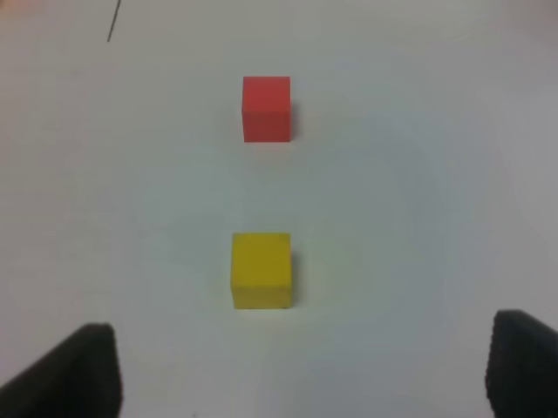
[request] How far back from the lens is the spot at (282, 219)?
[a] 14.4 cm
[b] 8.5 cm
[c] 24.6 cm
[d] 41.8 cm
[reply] d
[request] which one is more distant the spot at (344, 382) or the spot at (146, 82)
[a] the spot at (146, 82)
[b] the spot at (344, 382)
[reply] a
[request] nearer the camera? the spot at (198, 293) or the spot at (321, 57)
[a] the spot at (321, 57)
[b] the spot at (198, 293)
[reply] b
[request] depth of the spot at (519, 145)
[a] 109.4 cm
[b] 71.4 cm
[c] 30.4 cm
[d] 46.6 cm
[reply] d
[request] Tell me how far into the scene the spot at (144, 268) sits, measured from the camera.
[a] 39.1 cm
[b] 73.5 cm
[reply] a
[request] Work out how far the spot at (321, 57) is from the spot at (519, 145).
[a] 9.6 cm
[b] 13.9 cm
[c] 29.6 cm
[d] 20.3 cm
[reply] d
